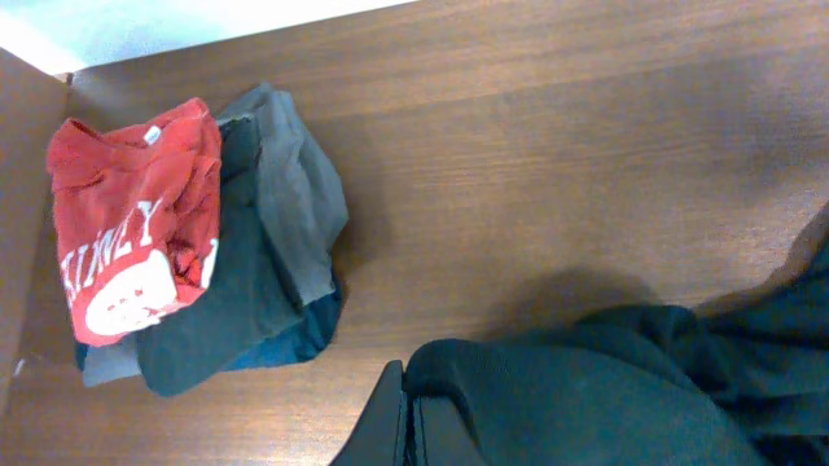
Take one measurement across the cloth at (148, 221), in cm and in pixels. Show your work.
Actual size ~ 14.1 cm
Opposite edges: (58, 233), (218, 213)
Apparent size = sqrt((218 - 58)**2 + (233 - 213)**2) = 161 px
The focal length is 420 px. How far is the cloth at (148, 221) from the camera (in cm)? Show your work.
Distance from the camera = focal length * actual size / apparent size = 420 * 14.1 / 161 = 36.8 cm
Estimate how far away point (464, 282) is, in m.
0.425
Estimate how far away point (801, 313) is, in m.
0.342
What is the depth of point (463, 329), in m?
0.414
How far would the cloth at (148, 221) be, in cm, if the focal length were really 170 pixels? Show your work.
Distance from the camera = focal length * actual size / apparent size = 170 * 14.1 / 161 = 14.9 cm
